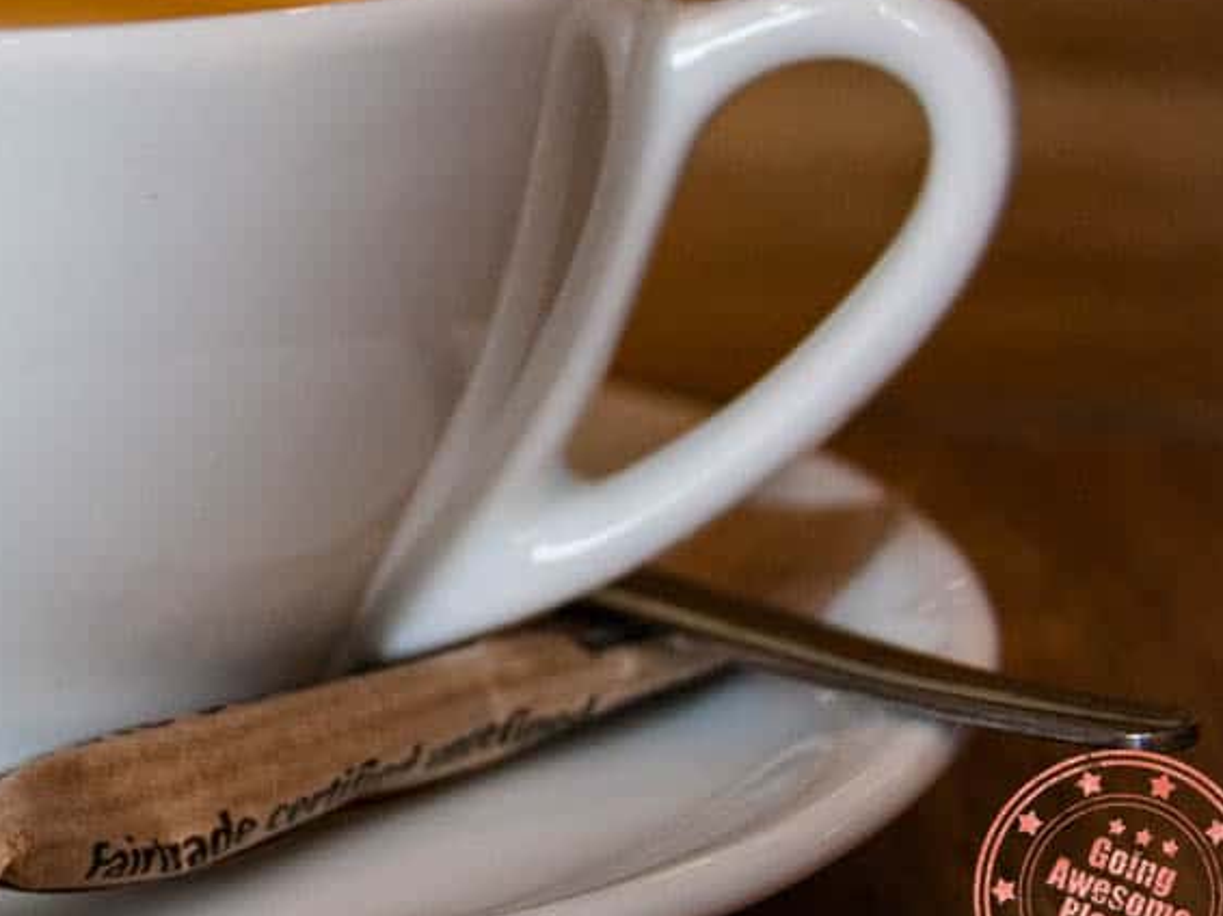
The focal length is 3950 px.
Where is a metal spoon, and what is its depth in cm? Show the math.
Location: (895, 668)
Edges: (599, 590), (1187, 746)
Size in the image = sqrt((1187 - 599)^2 + (746 - 590)^2) = 608 px
True size ≈ 4.1 cm
Distance from the camera = focal length * true size / size in the image = 3950 * 4.1 / 608 = 26.6 cm
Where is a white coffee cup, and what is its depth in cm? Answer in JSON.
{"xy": [24, 292], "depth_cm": 25.6}
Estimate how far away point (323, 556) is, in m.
0.278
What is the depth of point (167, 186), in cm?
25.4
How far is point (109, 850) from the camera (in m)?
0.251
